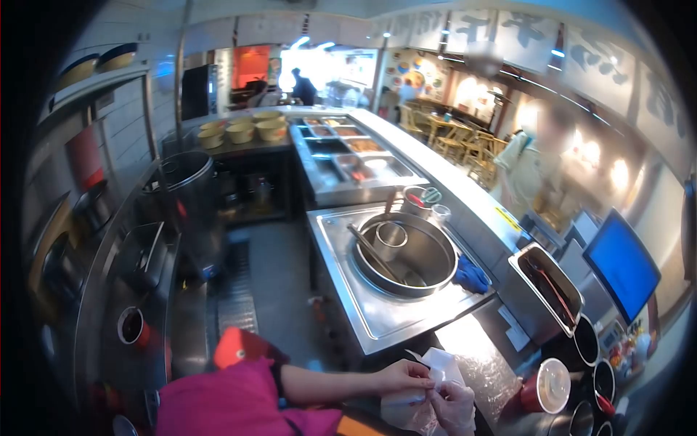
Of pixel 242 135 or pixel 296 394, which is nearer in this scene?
pixel 296 394

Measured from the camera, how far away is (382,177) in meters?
1.195

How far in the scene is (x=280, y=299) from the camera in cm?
134.3

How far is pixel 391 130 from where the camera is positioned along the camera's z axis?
1.701m

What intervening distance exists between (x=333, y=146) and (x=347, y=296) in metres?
1.076

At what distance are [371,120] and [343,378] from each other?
201.0 cm

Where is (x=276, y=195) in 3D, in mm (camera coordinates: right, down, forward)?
(-729, -300, 1797)

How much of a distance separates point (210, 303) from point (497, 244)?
184.4cm

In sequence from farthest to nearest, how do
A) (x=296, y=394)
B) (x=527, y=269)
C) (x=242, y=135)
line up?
1. (x=242, y=135)
2. (x=527, y=269)
3. (x=296, y=394)

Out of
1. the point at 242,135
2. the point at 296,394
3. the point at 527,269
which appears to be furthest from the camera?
the point at 242,135

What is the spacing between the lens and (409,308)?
704 millimetres

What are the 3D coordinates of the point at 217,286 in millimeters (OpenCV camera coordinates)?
(-1082, 425, 1380)

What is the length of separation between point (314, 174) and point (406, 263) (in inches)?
25.94

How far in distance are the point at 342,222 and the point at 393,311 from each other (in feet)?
1.424

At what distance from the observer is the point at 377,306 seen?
0.687 metres

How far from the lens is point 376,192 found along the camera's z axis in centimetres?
118.0

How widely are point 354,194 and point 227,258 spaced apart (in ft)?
3.748

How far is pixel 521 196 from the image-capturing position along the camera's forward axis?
1163 millimetres

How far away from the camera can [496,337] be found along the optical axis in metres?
0.499

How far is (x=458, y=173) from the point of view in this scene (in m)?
1.254

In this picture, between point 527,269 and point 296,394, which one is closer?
point 296,394

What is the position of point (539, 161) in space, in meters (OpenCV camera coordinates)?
(1.150, -0.443, 1.054)
